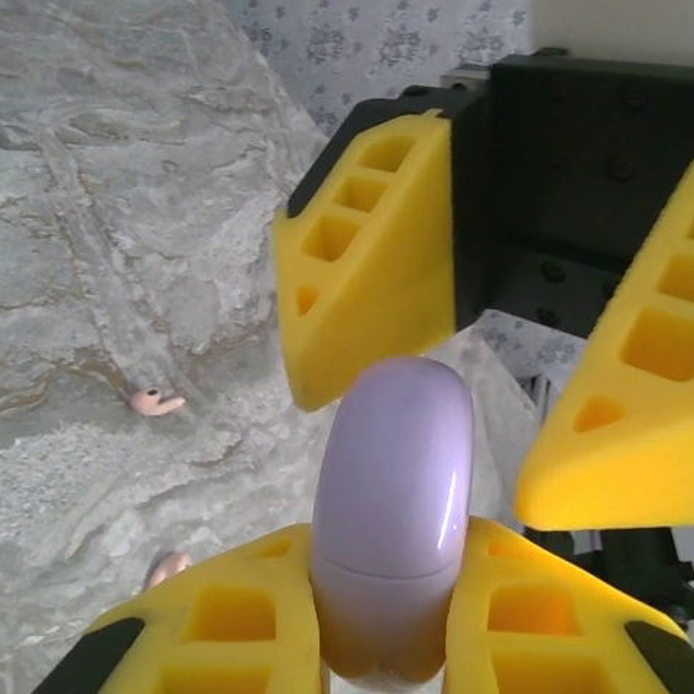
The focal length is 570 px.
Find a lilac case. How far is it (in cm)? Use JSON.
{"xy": [392, 521], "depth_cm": 6.7}
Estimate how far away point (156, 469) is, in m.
0.302
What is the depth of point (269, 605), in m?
0.068
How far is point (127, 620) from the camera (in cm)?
6.2
